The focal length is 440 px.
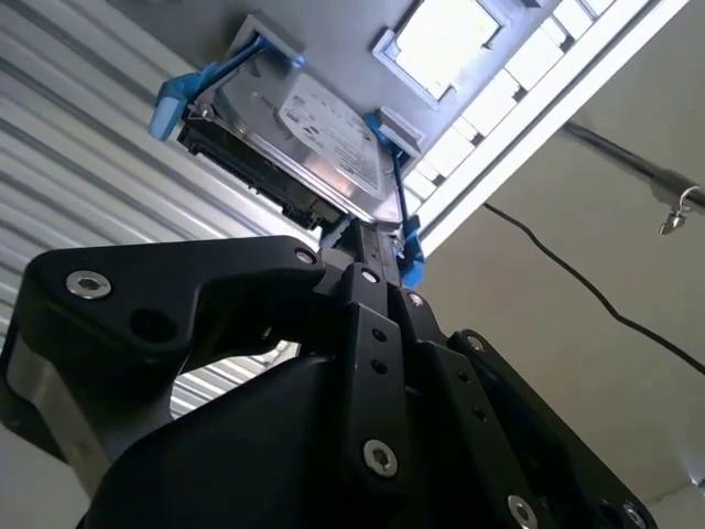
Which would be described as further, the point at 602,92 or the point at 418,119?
the point at 602,92

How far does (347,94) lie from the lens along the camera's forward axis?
29.4 centimetres

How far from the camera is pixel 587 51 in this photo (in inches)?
11.30

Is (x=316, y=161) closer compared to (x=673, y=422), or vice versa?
(x=316, y=161)

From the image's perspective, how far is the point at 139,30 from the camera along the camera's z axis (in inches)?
10.94

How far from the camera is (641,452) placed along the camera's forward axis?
198.3 centimetres

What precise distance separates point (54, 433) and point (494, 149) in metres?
0.32

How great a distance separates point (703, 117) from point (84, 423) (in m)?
1.43

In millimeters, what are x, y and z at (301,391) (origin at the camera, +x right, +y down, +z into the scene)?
(-9, 24, 81)

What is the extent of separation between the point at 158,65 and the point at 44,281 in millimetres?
273

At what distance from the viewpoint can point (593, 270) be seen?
4.483ft

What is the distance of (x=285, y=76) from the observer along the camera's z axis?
0.24 metres

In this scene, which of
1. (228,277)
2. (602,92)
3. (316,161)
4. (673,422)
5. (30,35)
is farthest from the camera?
(673,422)

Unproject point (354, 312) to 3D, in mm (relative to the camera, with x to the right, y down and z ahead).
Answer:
(1, 11, 98)

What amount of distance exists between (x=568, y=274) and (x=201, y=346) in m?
1.48

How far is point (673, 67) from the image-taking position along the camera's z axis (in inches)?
39.85

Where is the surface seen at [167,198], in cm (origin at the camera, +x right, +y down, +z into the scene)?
(-14.3, -5.0, 34.0)

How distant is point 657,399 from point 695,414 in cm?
21.8

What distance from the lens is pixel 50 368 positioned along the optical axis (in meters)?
0.07

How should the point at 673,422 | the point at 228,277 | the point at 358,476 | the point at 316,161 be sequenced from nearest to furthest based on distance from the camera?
the point at 358,476 < the point at 228,277 < the point at 316,161 < the point at 673,422

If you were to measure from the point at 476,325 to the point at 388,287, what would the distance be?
143.0cm

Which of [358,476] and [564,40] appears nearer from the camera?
[358,476]

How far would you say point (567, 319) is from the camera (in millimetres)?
1495
